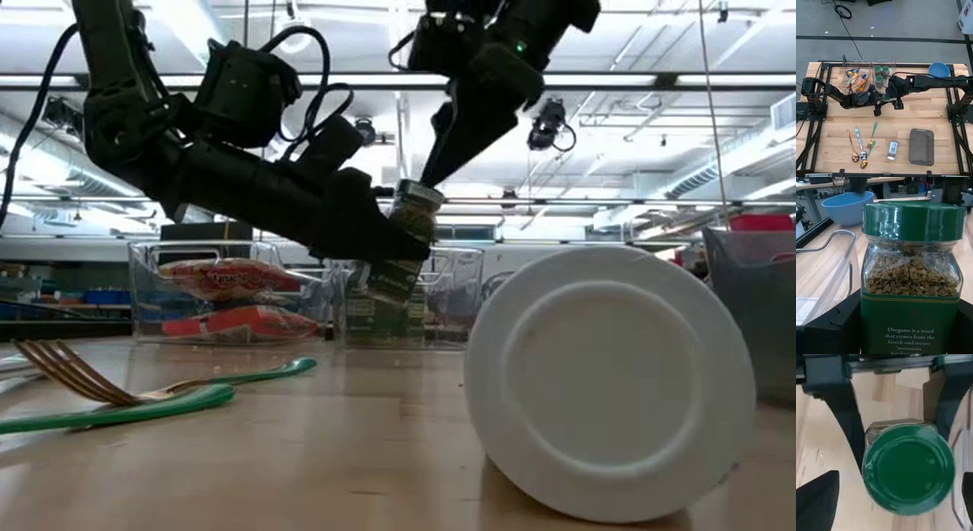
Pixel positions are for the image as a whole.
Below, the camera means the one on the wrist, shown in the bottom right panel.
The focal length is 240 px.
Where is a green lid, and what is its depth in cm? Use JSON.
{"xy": [907, 469], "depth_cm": 11.8}
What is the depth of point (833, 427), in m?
0.284
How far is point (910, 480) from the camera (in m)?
0.117
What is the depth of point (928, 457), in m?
0.118
